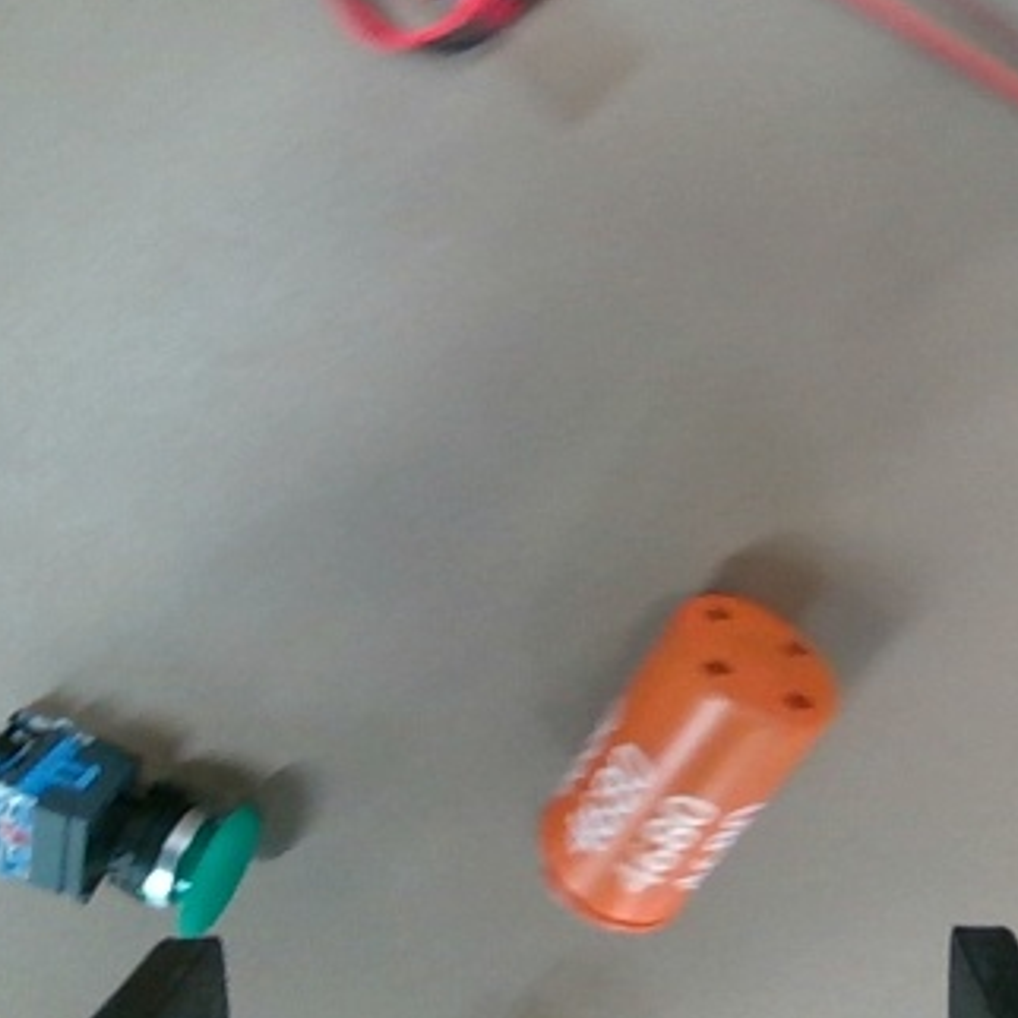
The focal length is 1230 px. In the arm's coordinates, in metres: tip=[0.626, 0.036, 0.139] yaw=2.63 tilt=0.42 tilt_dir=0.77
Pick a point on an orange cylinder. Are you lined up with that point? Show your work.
Orange cylinder: at (731, 703)
Spot straight below the gripper: (704, 464)
Gap right in the image ≈ 0.010 m
Gap up in the image ≈ -0.039 m
Image right, in the arm's axes = (cos(yaw), sin(yaw)) = (cos(2.63), sin(2.63)) = (-0.872, 0.490)
Image up, in the arm's axes = (-sin(yaw), cos(yaw)) = (-0.490, -0.872)
Move = gap right × image right + gap up × image up = 0.010 × (-0.872, 0.490) + (-0.039) × (-0.490, -0.872) = (0.010, 0.039) m
New position = tip + move = (0.626, 0.036) + (0.010, 0.039) = (0.636, 0.075) m
Distance to move = √(0.010² + 0.039²) = 0.040 m
Lined up (within 0.02 m)? 0.040 ≥ 0.02, so no
